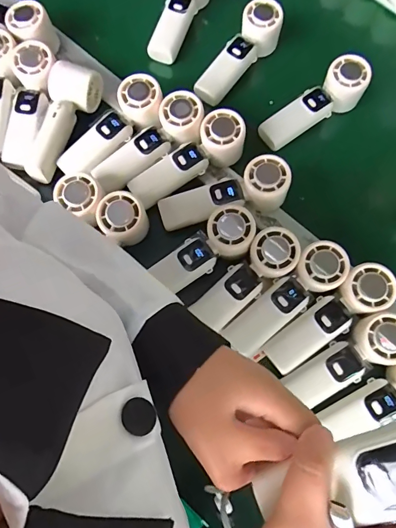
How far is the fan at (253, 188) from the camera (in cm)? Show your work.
Edge pixels: (164, 228), (291, 171)
True span ~ 18.0 cm
Span in pixels = sqrt((291 - 164)**2 + (228 - 171)**2) = 139 px
Focal length ~ 390 px
Depth = focal length * true span / span in pixels = 390 * 18.0 / 139 = 50.5 cm
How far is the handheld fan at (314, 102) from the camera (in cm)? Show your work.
Edge pixels: (270, 149), (369, 63)
True span ~ 18.0 cm
Span in pixels = sqrt((369 - 270)**2 + (149 - 63)**2) = 131 px
Depth = focal length * true span / span in pixels = 390 * 18.0 / 131 = 53.6 cm
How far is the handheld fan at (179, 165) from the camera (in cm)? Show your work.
Edge pixels: (144, 206), (243, 120)
True span ~ 17.4 cm
Span in pixels = sqrt((243 - 144)**2 + (206 - 120)**2) = 131 px
Depth = focal length * true span / span in pixels = 390 * 17.4 / 131 = 51.8 cm
